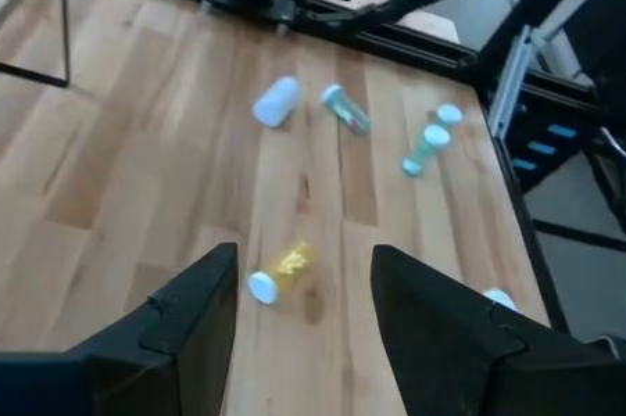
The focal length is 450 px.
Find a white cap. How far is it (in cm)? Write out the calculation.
Location: (261, 283)
Edge pixels: (251, 275), (276, 300)
Span in the image = sqrt((276 - 251)**2 + (300 - 275)**2) = 35 px
Actual span ~ 2.8 cm
Distance from the camera = focal length * actual span / span in the image = 450 * 2.8 / 35 = 36.0 cm
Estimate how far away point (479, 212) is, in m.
0.511
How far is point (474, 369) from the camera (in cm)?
6.5
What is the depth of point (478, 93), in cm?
67.1
